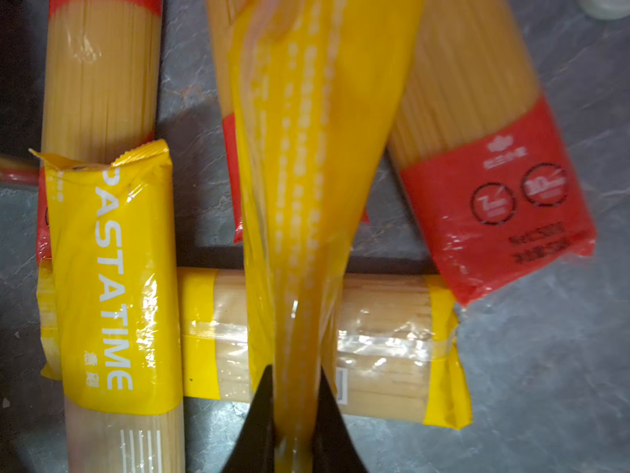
the point at [435, 207] range from camera = 0.154 meters.
farther object (the point at [82, 290] | the point at [538, 381]) = The point at [538, 381].
the crosswise pack at [386, 340] depth estimate = 0.159 meters.
the point at [538, 381] distance from the point at [435, 207] = 0.122 meters.
